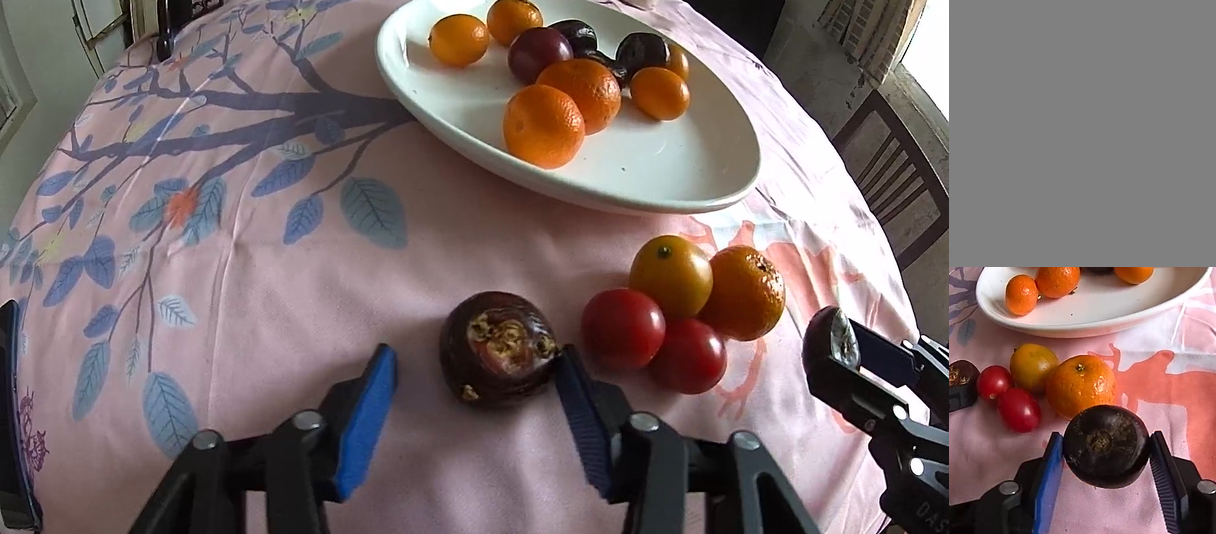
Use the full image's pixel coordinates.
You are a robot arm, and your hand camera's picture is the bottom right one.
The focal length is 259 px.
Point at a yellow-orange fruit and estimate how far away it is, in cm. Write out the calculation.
Position in the image: (1033, 366)
Endpoints: (1020, 387), (1043, 346)
Size in the image = √((1043 - 1020)² + (387 - 346)²) = 47 px
Physical size ≈ 3.3 cm
Distance = focal length · physical size / size in the image = 259 · 3.3 / 47 = 18.2 cm
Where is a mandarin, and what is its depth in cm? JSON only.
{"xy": [1081, 386], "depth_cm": 15.3}
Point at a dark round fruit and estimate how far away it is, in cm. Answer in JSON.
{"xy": [1106, 452], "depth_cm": 11.1}
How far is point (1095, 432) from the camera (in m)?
0.12
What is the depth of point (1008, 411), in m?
0.16
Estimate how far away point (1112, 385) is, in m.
0.16
